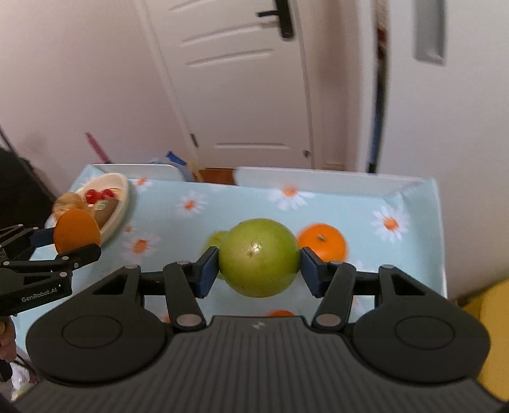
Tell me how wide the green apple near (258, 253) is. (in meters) Close to 0.044m.
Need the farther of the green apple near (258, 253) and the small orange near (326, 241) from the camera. Probably the small orange.
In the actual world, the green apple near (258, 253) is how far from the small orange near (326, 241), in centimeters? They're about 12.8cm apart.
